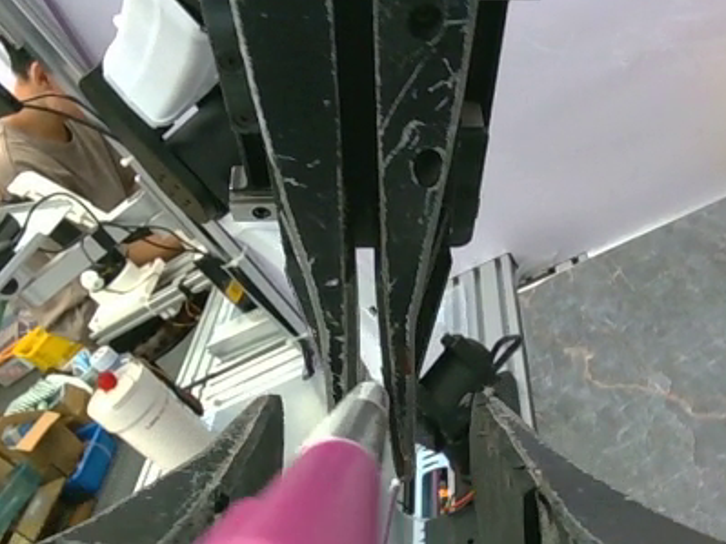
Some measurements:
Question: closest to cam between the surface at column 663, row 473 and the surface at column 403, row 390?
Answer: The surface at column 403, row 390

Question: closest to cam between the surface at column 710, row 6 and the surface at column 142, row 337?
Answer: The surface at column 710, row 6

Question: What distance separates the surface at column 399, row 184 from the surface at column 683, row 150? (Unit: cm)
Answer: Approx. 73.2 cm

